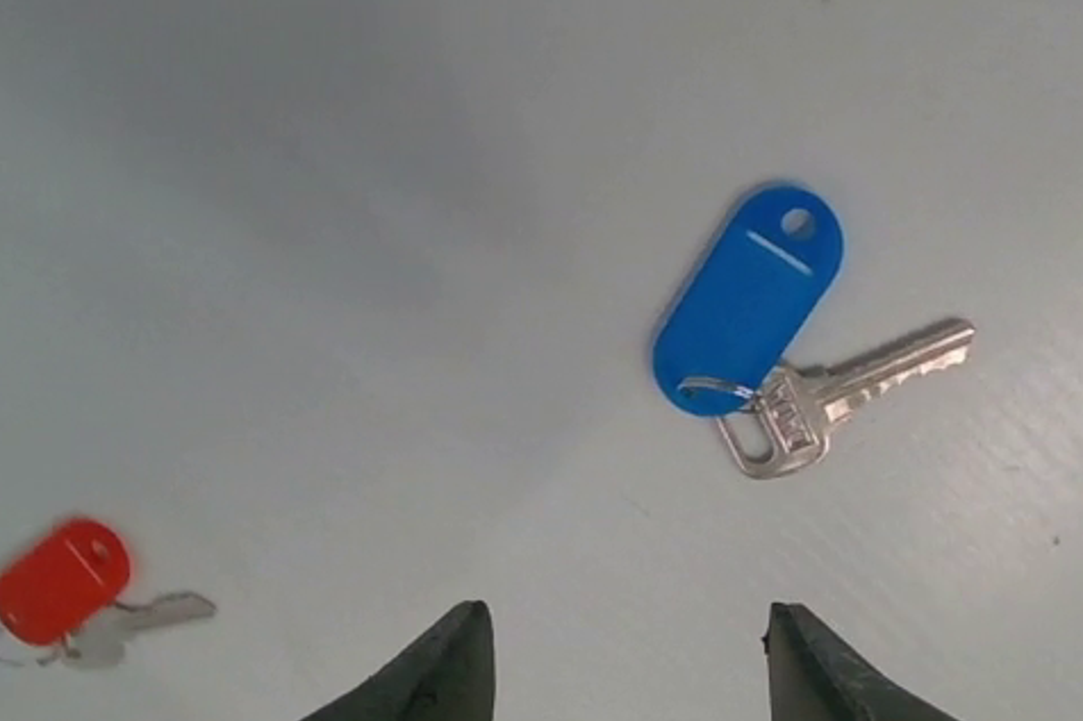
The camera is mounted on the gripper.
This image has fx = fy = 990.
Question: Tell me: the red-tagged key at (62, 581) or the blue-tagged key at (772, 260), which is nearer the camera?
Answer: blue-tagged key

